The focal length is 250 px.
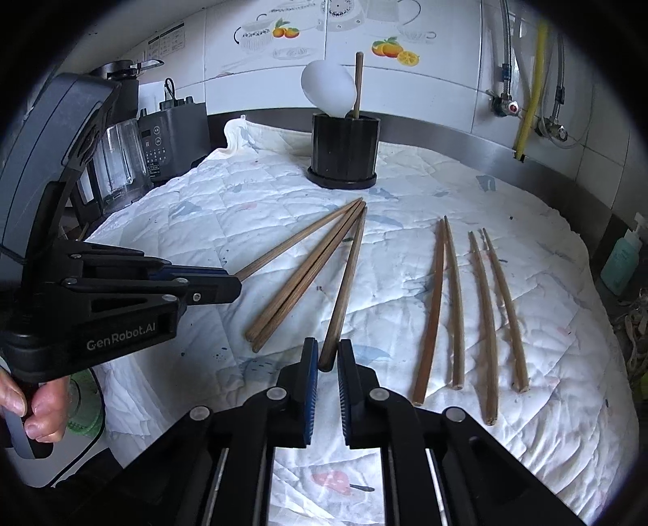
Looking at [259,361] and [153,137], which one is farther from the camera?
[153,137]

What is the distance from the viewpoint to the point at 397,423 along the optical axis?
62mm

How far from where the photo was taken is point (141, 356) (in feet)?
0.449

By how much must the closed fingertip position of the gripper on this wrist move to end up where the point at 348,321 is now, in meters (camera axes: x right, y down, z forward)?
(0.014, -0.007, 0.041)

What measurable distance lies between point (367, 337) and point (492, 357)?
0.302ft

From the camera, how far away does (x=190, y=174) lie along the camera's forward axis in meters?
0.418

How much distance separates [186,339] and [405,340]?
15.1cm

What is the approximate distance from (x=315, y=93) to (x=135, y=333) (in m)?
0.315

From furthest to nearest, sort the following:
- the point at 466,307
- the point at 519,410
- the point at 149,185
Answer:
1. the point at 149,185
2. the point at 466,307
3. the point at 519,410

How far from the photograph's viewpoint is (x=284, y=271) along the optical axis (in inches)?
8.16

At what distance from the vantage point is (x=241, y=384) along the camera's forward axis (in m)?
0.132

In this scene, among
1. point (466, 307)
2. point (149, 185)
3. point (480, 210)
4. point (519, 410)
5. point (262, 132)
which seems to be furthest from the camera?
point (262, 132)

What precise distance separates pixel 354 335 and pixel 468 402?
8.8 cm

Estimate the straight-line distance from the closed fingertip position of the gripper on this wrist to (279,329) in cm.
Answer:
4.6

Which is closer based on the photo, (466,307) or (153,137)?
(466,307)

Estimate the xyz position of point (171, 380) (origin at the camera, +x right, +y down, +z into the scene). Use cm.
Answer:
(-9.9, 6.5, 12.8)

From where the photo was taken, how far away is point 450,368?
14.0 cm

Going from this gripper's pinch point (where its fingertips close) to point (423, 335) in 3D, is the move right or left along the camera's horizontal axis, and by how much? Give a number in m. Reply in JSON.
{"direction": "right", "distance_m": 0.066}

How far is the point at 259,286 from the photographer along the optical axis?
19.3 cm

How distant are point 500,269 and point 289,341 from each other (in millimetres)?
219

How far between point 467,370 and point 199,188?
1.405 feet

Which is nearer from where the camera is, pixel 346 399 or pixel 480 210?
pixel 346 399

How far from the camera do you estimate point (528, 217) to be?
0.342 meters

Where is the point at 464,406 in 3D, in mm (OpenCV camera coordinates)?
(84, 77, 119)

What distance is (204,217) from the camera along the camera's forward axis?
0.279 m

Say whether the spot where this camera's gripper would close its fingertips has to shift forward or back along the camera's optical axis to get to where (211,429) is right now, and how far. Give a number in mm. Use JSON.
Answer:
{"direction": "back", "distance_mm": 68}

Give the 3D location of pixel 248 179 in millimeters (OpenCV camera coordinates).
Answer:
(-129, -167, 379)
